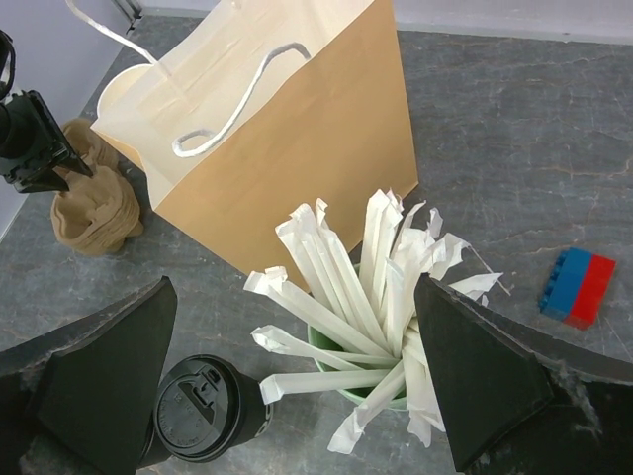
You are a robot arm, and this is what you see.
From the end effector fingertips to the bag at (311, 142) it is 197 millimeters.
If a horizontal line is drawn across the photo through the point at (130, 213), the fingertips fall below it.
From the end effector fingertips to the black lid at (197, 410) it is 269 millimeters.
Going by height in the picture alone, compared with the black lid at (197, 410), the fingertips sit higher.
